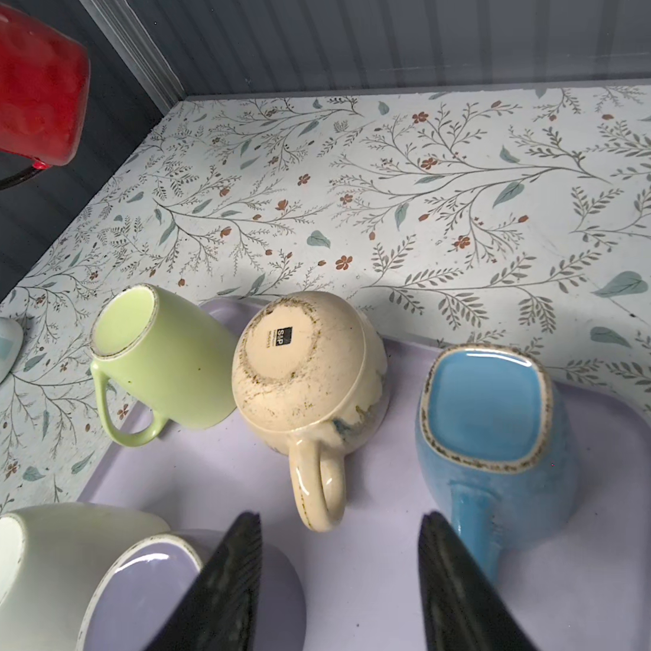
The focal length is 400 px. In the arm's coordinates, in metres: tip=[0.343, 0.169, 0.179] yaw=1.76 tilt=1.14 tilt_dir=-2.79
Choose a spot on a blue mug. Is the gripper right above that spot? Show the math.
Blue mug: at (488, 426)
Spot straight below the gripper: (438, 585)
Offset right in the picture ≈ 0.041 m
Offset up in the picture ≈ 0.041 m
Picture right, in the arm's axes = (cos(yaw), sin(yaw)) = (cos(1.76), sin(1.76)) = (-0.188, 0.982)
Picture up, in the arm's axes = (-sin(yaw), cos(yaw)) = (-0.982, -0.188)
Move = offset right · picture right + offset up · picture up = 0.041 · (-0.188, 0.982) + 0.041 · (-0.982, -0.188) = (-0.048, 0.033) m
Target = tip + move = (0.343, 0.169) + (-0.048, 0.033) = (0.295, 0.202) m
Distance to move = √((-0.048)² + 0.033²) = 0.058 m
Lined up (within 0.02 m)? 0.058 ≥ 0.02, so no
